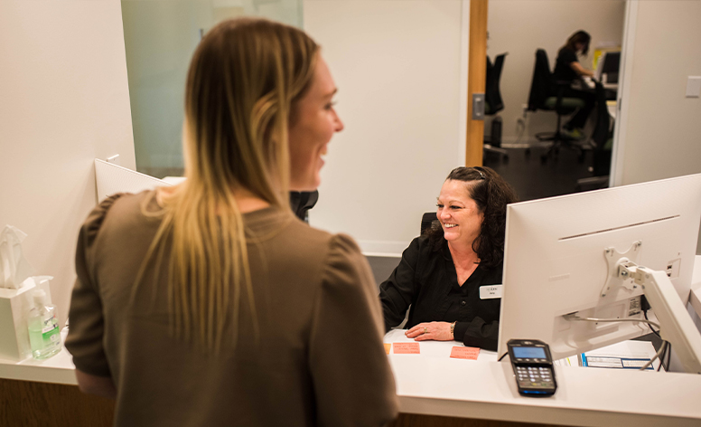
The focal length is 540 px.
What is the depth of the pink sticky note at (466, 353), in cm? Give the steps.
Edges: (450, 351), (478, 354)
Real span: about 8.5 cm
Span in the image = sqrt((478 - 450)^2 + (354 - 351)^2) = 28 px
Distance from the camera = focal length * real span / span in the image = 540 * 8.5 / 28 = 163.9 cm
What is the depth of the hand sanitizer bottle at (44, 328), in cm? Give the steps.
Edges: (37, 288), (47, 358)
Real span: about 17.6 cm
Span in the image = sqrt((47 - 37)^2 + (358 - 288)^2) = 71 px
Distance from the camera = focal length * real span / span in the image = 540 * 17.6 / 71 = 133.9 cm
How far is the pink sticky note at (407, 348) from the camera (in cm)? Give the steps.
Edges: (392, 348), (419, 348)
Real span: about 8.4 cm
Span in the image = 419 - 392 = 27 px
Distance from the camera = focal length * real span / span in the image = 540 * 8.4 / 27 = 168.0 cm
